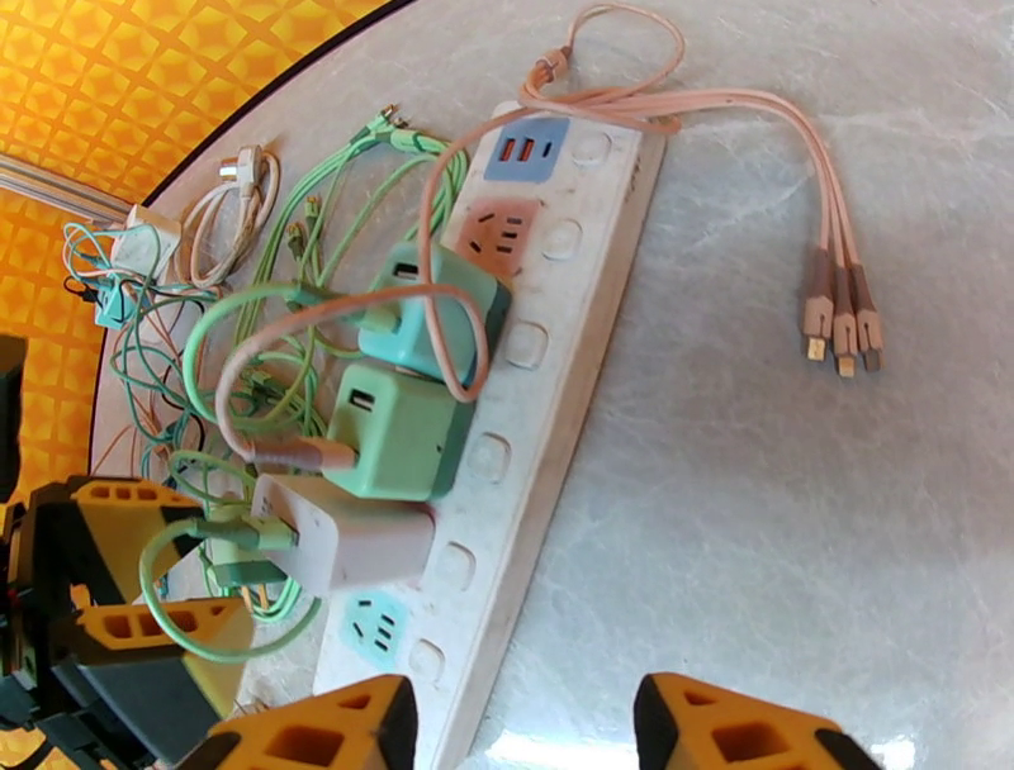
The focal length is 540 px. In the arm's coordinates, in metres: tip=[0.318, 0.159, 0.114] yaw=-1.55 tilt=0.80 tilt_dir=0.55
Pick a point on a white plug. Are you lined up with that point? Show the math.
White plug: pixel (347, 531)
Where the gripper would land if lowered straight down: (666, 595)
Error right in the image ≈ -0.082 m
Error up in the image ≈ 0.025 m
Image right, in the arm's axes = (cos(yaw), sin(yaw)) = (cos(-1.55), sin(-1.55)) = (0.021, -1.000)
Image up, in the arm's axes = (-sin(yaw), cos(yaw)) = (1.000, 0.021)
Move = error right × image right + error up × image up = -0.082 × (0.021, -1.000) + 0.025 × (1.000, 0.021) = (0.023, 0.083) m
Target = tip + move = (0.318, 0.159) + (0.023, 0.083) = (0.341, 0.242) m
Distance to move = √(0.023² + 0.083²) = 0.086 m
Lined up (within 0.02 m)? 0.086 ≥ 0.02, so no
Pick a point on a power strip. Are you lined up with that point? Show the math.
Power strip: pixel (557, 341)
Where the gripper would land if lowered straight down: (666, 595)
Error right in the image ≈ -0.029 m
Error up in the image ≈ 0.091 m
Image right, in the arm's axes = (cos(yaw), sin(yaw)) = (cos(-1.55), sin(-1.55)) = (0.021, -1.000)
Image up, in the arm's axes = (-sin(yaw), cos(yaw)) = (1.000, 0.021)
Move = error right × image right + error up × image up = -0.029 × (0.021, -1.000) + 0.091 × (1.000, 0.021) = (0.090, 0.031) m
Target = tip + move = (0.318, 0.159) + (0.090, 0.031) = (0.408, 0.190) m
Distance to move = √(0.090² + 0.031²) = 0.095 m
Lined up (within 0.02 m)? 0.095 ≥ 0.02, so no
